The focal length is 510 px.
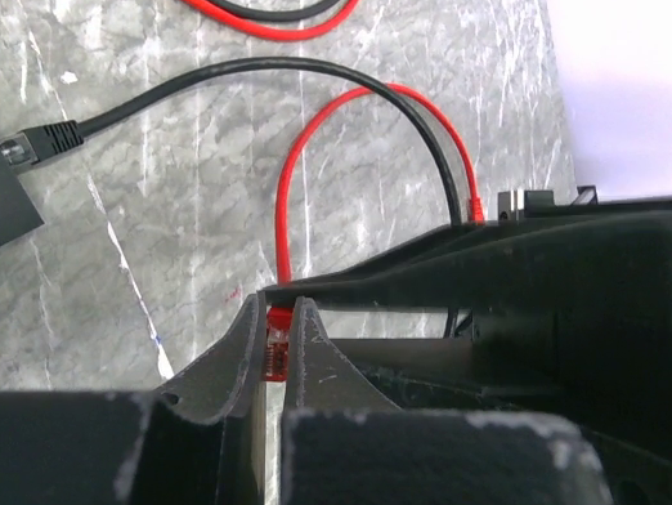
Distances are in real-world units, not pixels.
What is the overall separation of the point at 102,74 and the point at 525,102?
467mm

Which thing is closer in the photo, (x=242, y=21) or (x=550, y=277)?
(x=550, y=277)

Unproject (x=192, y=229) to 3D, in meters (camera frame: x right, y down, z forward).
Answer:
(-0.074, -0.012, 0.254)

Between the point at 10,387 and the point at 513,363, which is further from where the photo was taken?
the point at 10,387

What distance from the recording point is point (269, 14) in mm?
286

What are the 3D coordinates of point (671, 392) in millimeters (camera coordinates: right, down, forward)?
(66, 27, 102)

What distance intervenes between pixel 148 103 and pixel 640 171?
651mm

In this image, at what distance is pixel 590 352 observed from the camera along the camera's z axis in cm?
11.5

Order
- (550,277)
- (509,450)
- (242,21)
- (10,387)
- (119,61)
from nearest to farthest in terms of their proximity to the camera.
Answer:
(509,450) < (550,277) < (10,387) < (119,61) < (242,21)

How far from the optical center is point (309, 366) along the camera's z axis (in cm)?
9.2

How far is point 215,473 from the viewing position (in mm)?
51

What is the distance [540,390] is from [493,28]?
0.471 meters

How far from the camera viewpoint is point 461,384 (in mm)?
128

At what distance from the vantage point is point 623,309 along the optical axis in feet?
0.337

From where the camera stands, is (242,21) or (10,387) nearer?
(10,387)

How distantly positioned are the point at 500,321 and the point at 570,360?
0.099 feet

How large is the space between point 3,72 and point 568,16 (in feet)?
2.138

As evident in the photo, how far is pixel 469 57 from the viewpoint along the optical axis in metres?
0.465

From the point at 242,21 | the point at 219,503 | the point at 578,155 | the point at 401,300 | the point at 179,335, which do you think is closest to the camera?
the point at 219,503

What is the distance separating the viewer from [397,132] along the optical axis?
38.4 centimetres

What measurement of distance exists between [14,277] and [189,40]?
14.3cm

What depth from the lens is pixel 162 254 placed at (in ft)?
0.793

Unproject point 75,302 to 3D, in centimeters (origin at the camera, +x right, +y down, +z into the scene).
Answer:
(-11.3, 2.1, 21.1)
